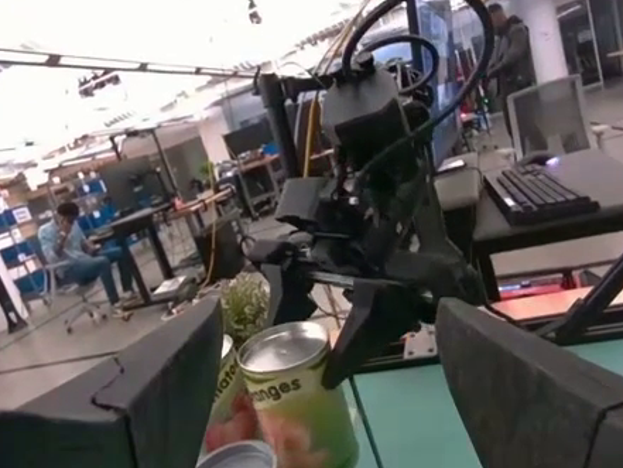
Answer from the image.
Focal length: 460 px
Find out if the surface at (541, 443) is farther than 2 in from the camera Yep
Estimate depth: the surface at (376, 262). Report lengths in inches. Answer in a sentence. The surface at (376, 262) has a depth from the camera of 13.6 in.
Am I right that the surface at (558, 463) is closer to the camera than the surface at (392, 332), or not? Yep
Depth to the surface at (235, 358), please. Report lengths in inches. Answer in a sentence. Looking through the camera, the surface at (235, 358) is about 14.0 in away.
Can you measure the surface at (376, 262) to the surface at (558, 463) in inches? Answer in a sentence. The surface at (376, 262) and the surface at (558, 463) are 11.0 in apart.
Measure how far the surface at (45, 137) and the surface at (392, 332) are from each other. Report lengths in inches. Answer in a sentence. The vector from the surface at (45, 137) to the surface at (392, 332) has a length of 222.5 in.
